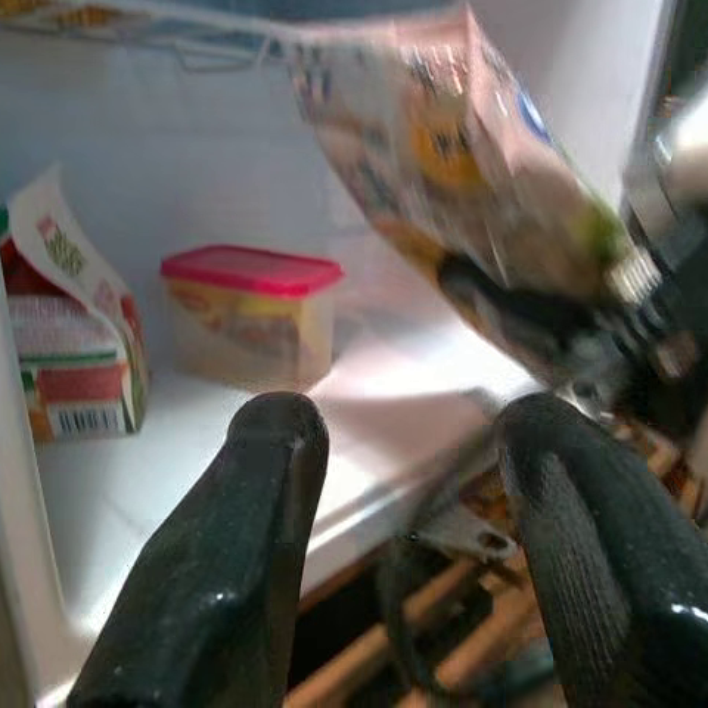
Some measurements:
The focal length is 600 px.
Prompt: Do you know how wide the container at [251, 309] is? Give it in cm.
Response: 9.1

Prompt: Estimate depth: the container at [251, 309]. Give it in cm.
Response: 31.6

